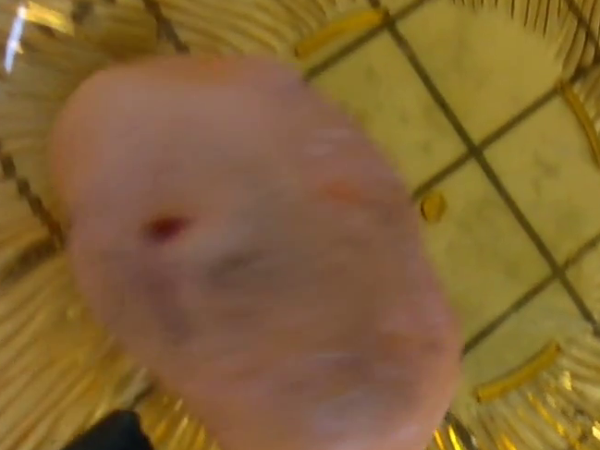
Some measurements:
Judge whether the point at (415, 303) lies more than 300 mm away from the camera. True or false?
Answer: false
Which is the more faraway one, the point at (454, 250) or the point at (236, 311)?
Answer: the point at (454, 250)
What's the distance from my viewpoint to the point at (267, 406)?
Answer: about 139 mm
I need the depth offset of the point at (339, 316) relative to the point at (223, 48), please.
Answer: about -61 mm
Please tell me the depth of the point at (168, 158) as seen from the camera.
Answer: about 143 mm
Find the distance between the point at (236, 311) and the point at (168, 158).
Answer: about 28 mm
